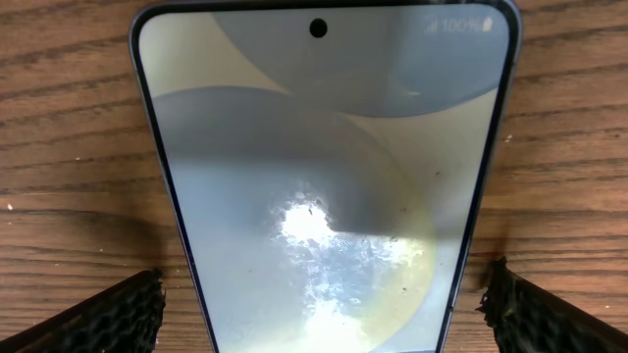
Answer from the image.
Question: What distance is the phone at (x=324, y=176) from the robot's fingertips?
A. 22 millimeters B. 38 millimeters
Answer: B

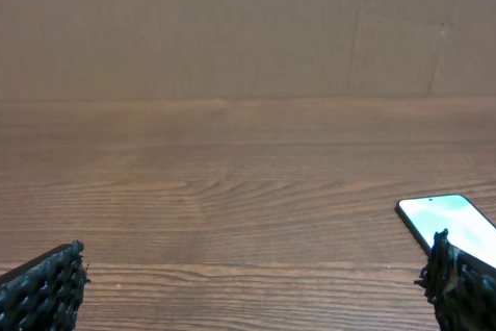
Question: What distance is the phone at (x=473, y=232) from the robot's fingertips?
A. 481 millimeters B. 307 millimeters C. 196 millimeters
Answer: B

